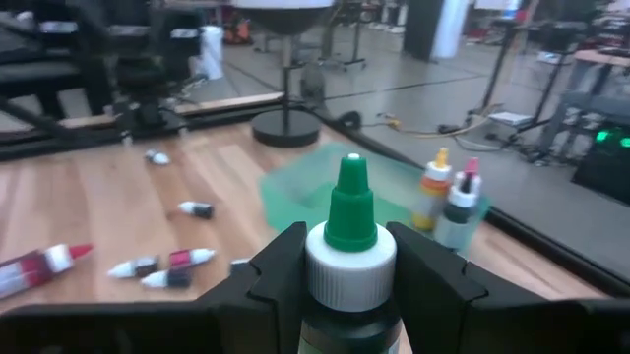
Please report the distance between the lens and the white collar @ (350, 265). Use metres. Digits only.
0.085
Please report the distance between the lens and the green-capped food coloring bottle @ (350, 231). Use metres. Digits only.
0.088
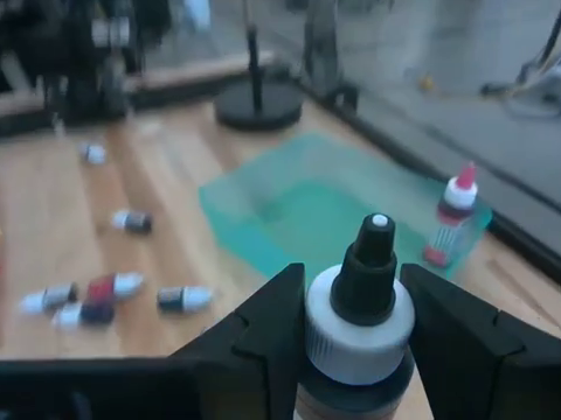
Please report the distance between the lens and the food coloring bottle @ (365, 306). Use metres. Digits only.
0.084
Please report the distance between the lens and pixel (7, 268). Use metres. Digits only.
0.422
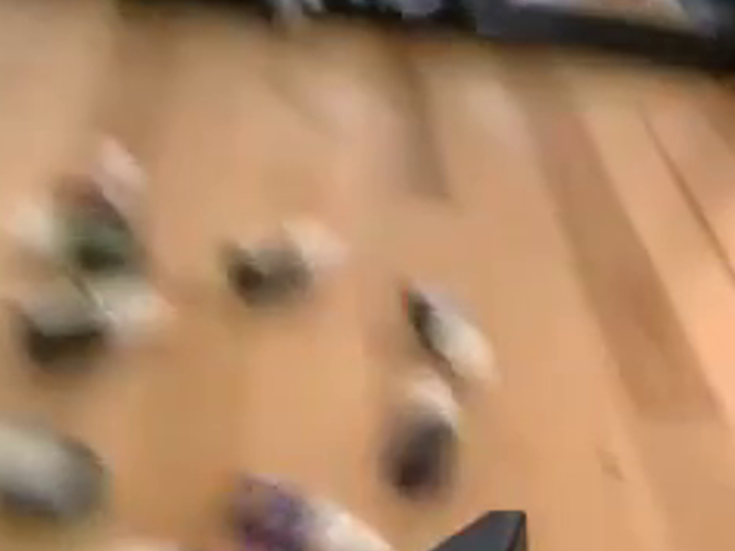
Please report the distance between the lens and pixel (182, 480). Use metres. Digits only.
0.322
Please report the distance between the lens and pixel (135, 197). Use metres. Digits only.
0.461
